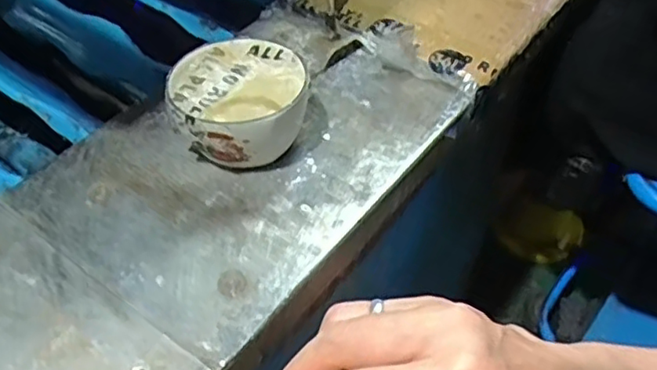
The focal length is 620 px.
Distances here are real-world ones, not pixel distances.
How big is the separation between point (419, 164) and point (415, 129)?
1.29 inches

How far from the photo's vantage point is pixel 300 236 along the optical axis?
1.459 feet

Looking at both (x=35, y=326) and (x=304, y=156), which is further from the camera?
(x=304, y=156)

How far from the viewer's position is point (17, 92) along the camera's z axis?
0.658 meters

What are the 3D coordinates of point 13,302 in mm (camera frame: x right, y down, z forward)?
(-213, 79, 418)

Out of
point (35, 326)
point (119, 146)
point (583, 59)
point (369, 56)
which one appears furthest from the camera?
point (583, 59)

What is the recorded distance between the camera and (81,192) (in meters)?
0.484

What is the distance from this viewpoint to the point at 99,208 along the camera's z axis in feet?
1.545

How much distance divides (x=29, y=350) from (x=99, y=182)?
0.145 meters

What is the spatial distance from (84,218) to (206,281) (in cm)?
11.6

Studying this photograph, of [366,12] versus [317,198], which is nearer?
[317,198]

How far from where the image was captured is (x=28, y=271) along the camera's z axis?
43.3 cm

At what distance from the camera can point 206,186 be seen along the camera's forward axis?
48.2 cm

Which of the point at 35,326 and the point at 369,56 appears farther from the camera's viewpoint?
the point at 369,56

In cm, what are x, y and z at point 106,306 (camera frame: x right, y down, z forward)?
(-14.8, 8.1, 41.1)

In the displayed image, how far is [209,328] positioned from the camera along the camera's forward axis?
0.397 m

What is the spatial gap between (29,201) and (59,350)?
14.3 cm

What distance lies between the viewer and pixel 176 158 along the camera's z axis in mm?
503

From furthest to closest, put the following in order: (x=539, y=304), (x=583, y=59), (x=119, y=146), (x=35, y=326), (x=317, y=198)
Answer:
(x=539, y=304) > (x=583, y=59) > (x=119, y=146) > (x=317, y=198) > (x=35, y=326)

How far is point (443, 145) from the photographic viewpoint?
20.63 inches

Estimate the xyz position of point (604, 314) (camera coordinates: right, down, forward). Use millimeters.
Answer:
(407, 192, 914)

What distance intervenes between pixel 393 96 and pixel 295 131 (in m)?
0.104

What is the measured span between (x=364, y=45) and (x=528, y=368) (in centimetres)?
41.3
